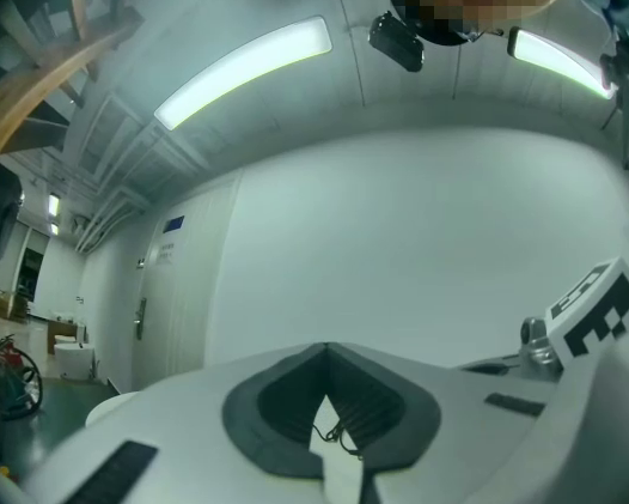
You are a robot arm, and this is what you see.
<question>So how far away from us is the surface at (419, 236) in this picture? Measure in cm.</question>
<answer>That's 64.5cm.</answer>
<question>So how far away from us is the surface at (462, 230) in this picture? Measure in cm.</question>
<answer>That's 59.3cm.</answer>
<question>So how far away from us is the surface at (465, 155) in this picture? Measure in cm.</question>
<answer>That's 68.5cm.</answer>
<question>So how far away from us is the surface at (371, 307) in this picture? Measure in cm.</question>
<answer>That's 61.7cm.</answer>
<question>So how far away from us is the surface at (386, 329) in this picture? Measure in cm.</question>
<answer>That's 57.4cm.</answer>
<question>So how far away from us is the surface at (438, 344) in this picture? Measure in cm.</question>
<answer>That's 49.7cm.</answer>
